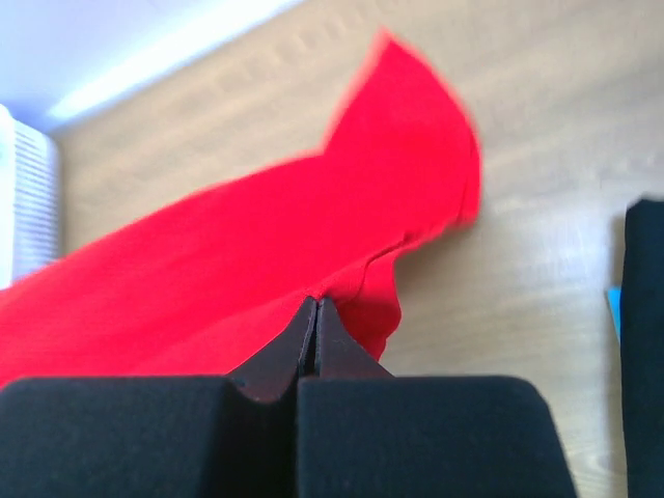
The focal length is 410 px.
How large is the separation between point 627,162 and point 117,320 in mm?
385

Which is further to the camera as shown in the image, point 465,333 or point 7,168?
point 7,168

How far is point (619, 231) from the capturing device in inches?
12.11

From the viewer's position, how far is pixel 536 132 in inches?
13.41

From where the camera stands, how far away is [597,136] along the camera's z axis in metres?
0.320

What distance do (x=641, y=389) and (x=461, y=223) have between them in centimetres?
17.5

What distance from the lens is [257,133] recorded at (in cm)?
47.5

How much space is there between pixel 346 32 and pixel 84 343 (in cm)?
38.4

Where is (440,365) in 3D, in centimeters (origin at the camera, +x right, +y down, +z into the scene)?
(9.3, 10.1, 35.7)

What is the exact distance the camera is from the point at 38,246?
59.7cm

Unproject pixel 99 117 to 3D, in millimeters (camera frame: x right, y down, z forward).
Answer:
(-362, -205, 619)

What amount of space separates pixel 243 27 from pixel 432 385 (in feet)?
1.853

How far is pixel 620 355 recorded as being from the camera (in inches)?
10.99

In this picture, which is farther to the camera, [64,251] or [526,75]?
[64,251]

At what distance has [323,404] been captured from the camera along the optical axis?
3.3 cm

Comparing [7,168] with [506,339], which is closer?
[506,339]

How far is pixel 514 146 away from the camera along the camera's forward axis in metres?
0.347

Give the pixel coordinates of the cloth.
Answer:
(259, 270)
